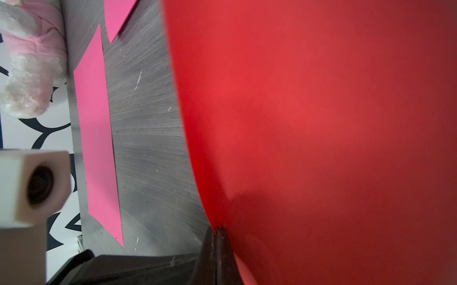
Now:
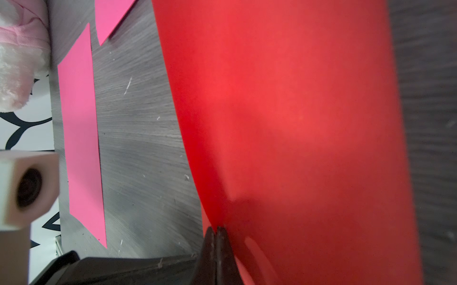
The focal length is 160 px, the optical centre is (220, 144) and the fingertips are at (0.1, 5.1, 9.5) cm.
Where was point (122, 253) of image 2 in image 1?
[138, 251]
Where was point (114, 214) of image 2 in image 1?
[129, 212]
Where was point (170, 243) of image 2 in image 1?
[186, 239]
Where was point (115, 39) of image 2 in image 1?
[124, 35]
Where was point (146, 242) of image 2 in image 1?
[161, 239]
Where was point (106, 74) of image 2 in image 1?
[117, 72]
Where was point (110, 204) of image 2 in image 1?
[125, 202]
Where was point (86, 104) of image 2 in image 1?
[100, 105]
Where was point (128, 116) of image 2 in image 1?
[139, 111]
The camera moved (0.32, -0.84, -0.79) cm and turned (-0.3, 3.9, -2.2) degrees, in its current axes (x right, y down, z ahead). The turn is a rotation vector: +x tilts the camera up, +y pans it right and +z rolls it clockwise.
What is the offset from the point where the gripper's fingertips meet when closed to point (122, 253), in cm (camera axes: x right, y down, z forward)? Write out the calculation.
In image 1: (138, 251)
Lens distortion: small
Without the rotation = (138, 251) rotated by (0.3, -3.9, 2.2) degrees = (120, 250)
Parallax in y = 250 - 253 = -3 px, too small to triangulate
Depth ≈ 19.6 cm
Right of the camera ≈ -12.0 cm
Down from the camera ≈ 12.6 cm
From the fingertips = (right, down, depth) - fingertips = (-12.0, 12.6, 19.6) - (0.1, 5.1, 9.5) = (-12.1, 7.5, 10.1) cm
Between the fingers? no
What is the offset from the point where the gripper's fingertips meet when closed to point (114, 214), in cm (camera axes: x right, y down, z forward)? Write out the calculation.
In image 1: (129, 212)
Lens distortion: small
Without the rotation = (129, 212) rotated by (0.3, -3.9, 2.2) degrees = (112, 210)
Parallax in y = 210 - 214 = -4 px, too small to triangulate
Depth ≈ 20.4 cm
Right of the camera ≈ -13.6 cm
Down from the camera ≈ 8.4 cm
From the fingertips = (right, down, depth) - fingertips = (-13.6, 8.4, 20.4) - (0.1, 5.1, 9.5) = (-13.7, 3.3, 10.9) cm
Between the fingers? no
